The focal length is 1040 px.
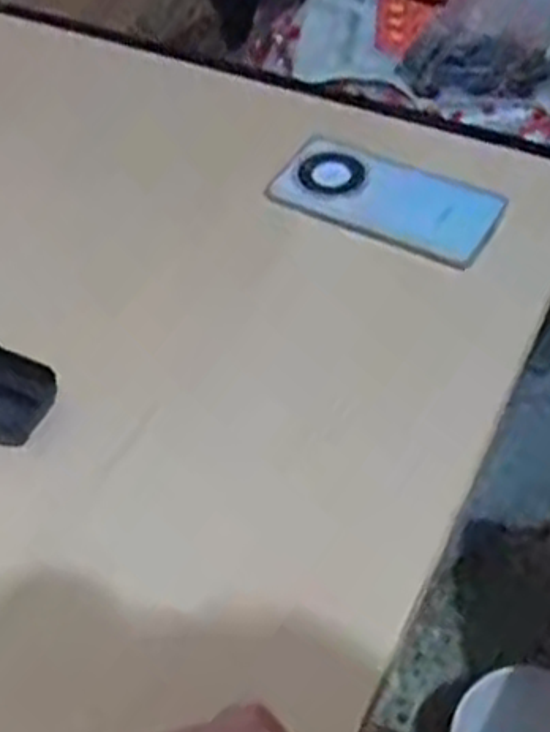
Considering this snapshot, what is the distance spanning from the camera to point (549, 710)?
1097 mm

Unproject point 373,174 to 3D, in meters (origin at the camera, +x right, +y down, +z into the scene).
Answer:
(0.074, -0.144, 0.771)

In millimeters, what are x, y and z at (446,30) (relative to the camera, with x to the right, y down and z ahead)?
(185, -362, 1097)

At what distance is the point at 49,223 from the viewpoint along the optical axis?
3.325 feet

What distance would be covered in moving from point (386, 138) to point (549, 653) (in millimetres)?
733

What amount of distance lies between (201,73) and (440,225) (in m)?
0.275

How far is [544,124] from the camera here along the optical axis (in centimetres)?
112.4

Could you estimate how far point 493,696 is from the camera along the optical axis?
1092 mm

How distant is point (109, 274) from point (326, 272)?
271 millimetres

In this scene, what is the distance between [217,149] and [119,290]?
0.186m

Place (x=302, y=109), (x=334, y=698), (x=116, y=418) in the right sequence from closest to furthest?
1. (x=334, y=698)
2. (x=302, y=109)
3. (x=116, y=418)

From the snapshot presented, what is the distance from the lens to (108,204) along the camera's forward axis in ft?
3.236

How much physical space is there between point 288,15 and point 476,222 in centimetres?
56.3

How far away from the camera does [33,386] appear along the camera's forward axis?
2.168ft

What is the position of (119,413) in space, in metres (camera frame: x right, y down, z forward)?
(-0.154, 0.047, 1.048)

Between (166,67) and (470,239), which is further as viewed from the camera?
(166,67)

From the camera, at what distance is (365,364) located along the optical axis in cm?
96.5

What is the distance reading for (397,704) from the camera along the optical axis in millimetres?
1216

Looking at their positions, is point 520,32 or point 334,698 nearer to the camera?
point 334,698

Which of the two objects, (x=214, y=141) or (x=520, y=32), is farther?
(x=520, y=32)

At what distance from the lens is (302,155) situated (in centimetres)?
79.5

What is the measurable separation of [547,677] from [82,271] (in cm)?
63.6

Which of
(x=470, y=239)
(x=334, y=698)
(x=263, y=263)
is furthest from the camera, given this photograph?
(x=263, y=263)
